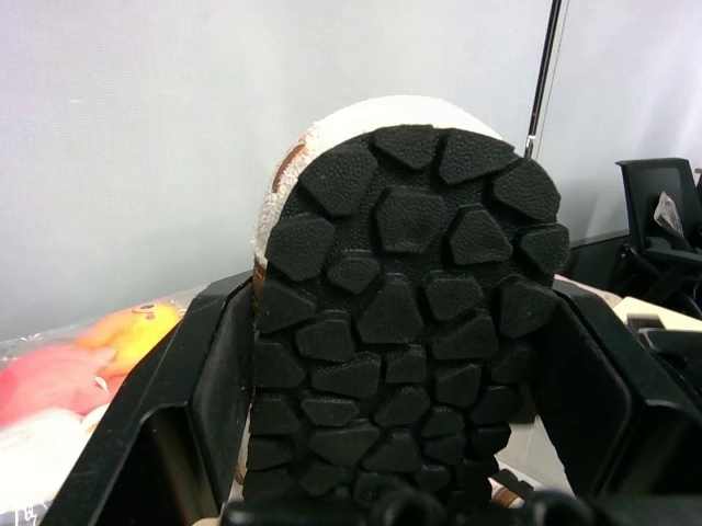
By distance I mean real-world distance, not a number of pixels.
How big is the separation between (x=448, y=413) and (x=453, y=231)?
0.126 feet

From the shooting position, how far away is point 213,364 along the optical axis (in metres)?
0.07

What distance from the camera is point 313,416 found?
0.286ft

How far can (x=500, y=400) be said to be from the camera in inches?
3.49

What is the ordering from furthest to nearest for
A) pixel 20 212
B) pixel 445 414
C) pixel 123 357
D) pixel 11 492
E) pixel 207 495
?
1. pixel 20 212
2. pixel 123 357
3. pixel 11 492
4. pixel 445 414
5. pixel 207 495

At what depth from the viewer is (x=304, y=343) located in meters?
0.08

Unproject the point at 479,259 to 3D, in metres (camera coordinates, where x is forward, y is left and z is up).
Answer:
(0.078, -0.024, 0.001)

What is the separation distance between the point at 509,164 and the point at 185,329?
0.211ft

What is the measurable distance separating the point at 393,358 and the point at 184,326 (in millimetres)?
39

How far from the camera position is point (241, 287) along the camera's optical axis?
92mm

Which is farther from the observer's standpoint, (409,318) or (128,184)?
(128,184)

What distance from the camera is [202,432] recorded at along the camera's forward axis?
6.3 cm

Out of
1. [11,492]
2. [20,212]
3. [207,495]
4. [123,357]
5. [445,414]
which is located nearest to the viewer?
[207,495]

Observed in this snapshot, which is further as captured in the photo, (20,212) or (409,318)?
(20,212)

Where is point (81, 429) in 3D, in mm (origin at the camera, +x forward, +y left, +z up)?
(317, 200, -121)

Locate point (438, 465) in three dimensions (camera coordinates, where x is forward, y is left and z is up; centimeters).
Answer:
(9.3, -1.9, -4.3)

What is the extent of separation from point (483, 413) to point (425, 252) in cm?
3.8

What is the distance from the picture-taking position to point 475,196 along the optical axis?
0.08m

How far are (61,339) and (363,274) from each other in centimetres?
47.2

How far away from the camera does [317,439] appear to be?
0.292 ft

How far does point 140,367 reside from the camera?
0.07 m

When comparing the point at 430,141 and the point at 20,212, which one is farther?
the point at 20,212

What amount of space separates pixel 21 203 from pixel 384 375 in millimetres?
692
